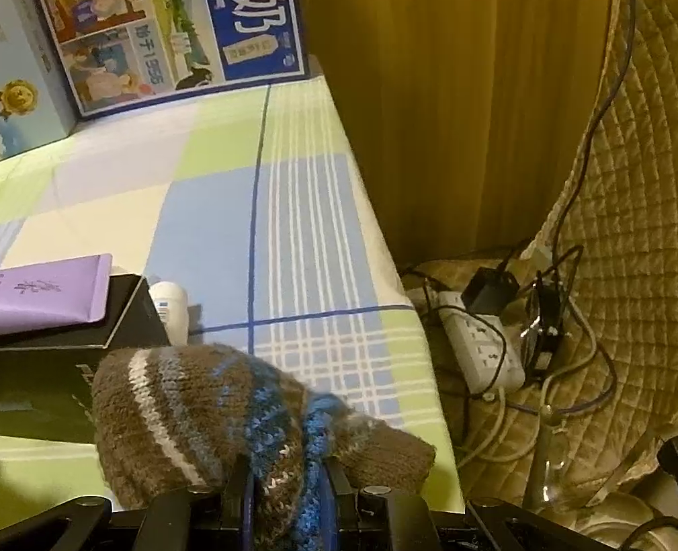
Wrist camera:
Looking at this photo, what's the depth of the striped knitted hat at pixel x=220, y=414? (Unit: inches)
5.0 in
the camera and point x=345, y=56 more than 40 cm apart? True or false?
true
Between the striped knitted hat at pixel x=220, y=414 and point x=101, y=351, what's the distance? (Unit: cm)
8.3 cm
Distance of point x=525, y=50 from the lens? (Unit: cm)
66.5 cm
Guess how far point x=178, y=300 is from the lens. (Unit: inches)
11.0 in
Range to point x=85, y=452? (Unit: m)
0.229 m
